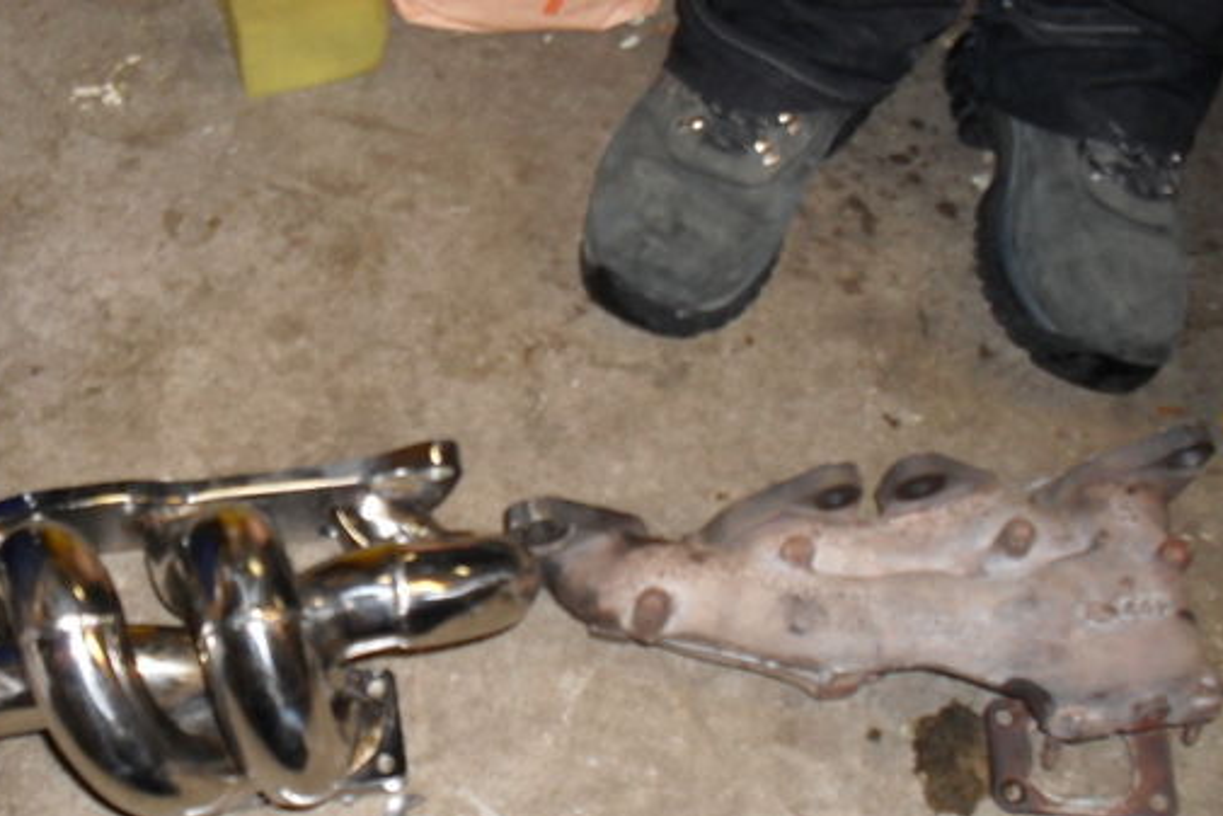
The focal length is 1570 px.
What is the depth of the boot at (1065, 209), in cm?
104.4
